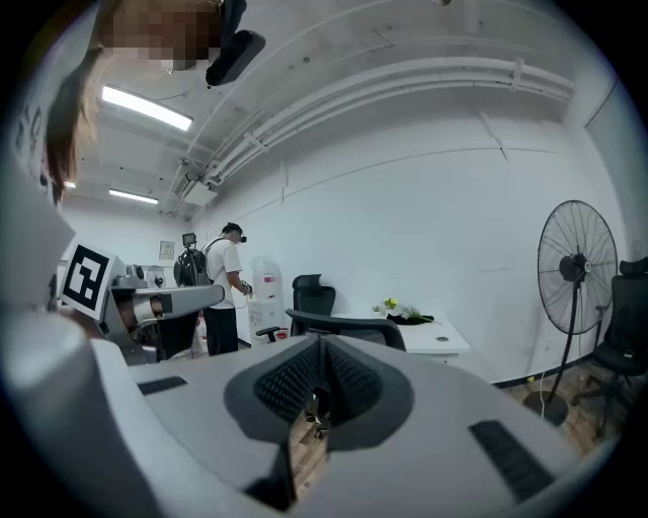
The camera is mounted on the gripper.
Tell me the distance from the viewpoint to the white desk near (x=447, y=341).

roughly 59 cm

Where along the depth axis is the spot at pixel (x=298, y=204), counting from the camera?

roughly 178 cm

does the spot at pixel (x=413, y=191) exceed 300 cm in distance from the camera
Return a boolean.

false

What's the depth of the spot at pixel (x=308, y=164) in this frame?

roughly 179 cm

